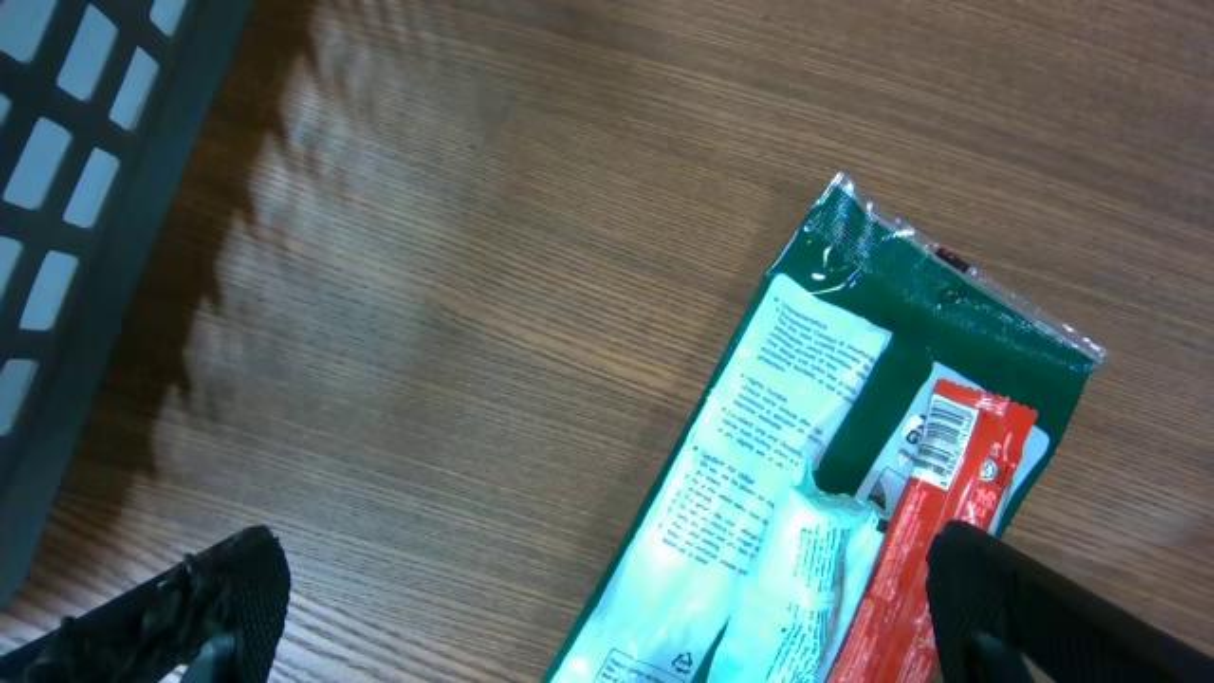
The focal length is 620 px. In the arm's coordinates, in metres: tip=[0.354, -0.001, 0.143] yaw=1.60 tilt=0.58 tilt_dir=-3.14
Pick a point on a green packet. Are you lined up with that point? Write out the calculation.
Green packet: at (879, 319)
Spot straight below the gripper: (600, 475)
Gap right in the image ~ 0.110 m
Gap up in the image ~ 0.063 m
Image right, in the arm's axes = (cos(yaw), sin(yaw)) = (cos(1.60), sin(1.60)) = (-0.029, 1.000)
Image up, in the arm's axes = (-sin(yaw), cos(yaw)) = (-1.000, -0.029)
Move = gap right * image right + gap up * image up = 0.110 * (-0.029, 1.000) + 0.063 * (-1.000, -0.029) = (-0.066, 0.108) m
New position = tip + move = (0.354, -0.001) + (-0.066, 0.108) = (0.288, 0.107) m
Distance to move = sqrt((-0.066)**2 + 0.108**2) = 0.127 m
Lined up (within 0.02 m)? 0.127 >= 0.02, so no
